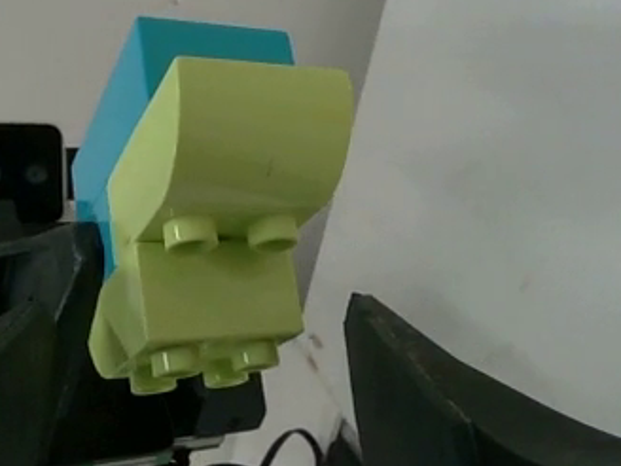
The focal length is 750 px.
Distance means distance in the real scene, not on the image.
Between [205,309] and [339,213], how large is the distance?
1.682ft

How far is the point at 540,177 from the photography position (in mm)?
410

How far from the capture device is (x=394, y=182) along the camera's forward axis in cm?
56.0

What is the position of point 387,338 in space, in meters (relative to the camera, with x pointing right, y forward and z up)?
(0.012, 0.119, -0.016)

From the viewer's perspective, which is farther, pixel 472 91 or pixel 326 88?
pixel 472 91

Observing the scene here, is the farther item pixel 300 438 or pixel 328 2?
pixel 328 2

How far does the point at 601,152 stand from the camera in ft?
1.218

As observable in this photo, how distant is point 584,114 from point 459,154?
0.359 ft

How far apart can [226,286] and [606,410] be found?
0.850 ft

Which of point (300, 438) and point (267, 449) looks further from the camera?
point (267, 449)

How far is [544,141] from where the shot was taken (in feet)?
1.350

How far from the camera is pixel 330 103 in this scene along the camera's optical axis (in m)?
0.133

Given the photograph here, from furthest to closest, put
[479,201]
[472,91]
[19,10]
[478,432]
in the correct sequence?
[19,10] > [472,91] > [479,201] > [478,432]

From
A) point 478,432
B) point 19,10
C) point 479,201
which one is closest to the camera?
point 478,432

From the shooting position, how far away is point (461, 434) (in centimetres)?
8.3

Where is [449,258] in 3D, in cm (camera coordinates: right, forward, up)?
(8.5, 47.5, -1.6)

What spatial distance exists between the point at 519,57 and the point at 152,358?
364 millimetres

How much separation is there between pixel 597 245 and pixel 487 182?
4.00 inches

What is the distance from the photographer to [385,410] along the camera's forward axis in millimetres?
118

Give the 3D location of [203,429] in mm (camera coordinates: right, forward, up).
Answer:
(-32, 220, -58)

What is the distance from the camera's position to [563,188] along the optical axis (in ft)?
1.282

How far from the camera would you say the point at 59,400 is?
176 mm

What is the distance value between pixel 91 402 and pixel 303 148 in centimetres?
12.6
